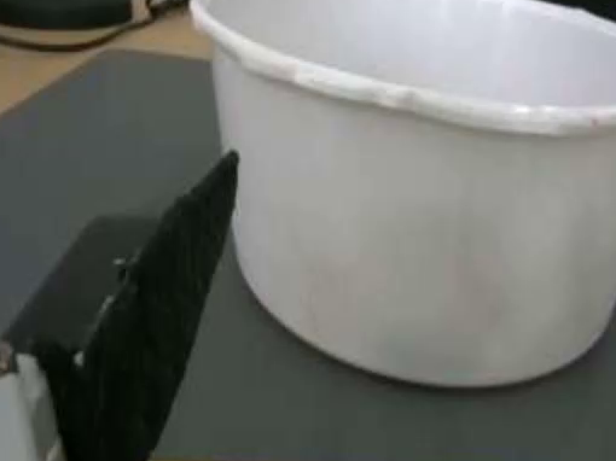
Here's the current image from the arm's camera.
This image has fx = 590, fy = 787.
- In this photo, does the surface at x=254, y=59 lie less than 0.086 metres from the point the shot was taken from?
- No
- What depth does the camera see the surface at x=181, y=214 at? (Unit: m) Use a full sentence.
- The depth of the surface at x=181, y=214 is 0.110 metres.
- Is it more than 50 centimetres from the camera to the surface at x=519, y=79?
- No
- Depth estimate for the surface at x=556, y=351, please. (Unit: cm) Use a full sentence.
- The camera is separated from the surface at x=556, y=351 by 22.9 centimetres.
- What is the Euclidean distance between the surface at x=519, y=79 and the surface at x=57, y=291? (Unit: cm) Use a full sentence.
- The distance from the surface at x=519, y=79 to the surface at x=57, y=291 is 30.9 centimetres.
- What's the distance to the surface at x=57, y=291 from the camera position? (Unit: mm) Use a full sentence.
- The distance from the camera to the surface at x=57, y=291 is 94 millimetres.
